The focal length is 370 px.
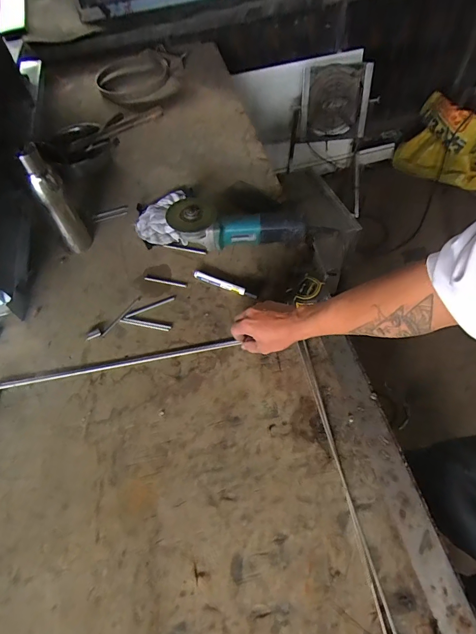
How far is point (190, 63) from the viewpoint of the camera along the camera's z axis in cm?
128.9

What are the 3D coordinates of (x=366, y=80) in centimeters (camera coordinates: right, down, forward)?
(55.1, -101.5, 157.5)

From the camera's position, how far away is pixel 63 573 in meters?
0.496

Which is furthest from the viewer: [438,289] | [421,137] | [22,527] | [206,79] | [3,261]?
[421,137]

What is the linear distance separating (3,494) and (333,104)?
1785 millimetres

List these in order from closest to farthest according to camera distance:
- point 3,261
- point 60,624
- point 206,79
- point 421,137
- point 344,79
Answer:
point 60,624, point 3,261, point 206,79, point 344,79, point 421,137

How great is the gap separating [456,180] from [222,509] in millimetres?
2233

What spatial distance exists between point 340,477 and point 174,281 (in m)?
0.483

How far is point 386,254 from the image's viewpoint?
1.776 m

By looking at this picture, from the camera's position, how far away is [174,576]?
0.488m

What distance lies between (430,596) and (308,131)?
1724 mm

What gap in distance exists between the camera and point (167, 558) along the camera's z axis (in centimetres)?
50.0

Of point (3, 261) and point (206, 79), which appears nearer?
point (3, 261)

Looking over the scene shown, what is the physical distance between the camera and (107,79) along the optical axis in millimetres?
1264

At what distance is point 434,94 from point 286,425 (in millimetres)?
2381

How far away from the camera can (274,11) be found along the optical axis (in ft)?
5.155

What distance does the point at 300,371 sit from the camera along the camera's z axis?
0.644 m

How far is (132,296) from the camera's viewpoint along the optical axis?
74.9cm

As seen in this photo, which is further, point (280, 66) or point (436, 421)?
point (280, 66)

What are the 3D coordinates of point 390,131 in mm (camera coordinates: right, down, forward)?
(1003, -1223, 2420)

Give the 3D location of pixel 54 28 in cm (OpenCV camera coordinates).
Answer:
(-69.2, -109.0, 138.8)

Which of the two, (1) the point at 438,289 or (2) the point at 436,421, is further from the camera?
(2) the point at 436,421

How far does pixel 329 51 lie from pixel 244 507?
6.565 feet
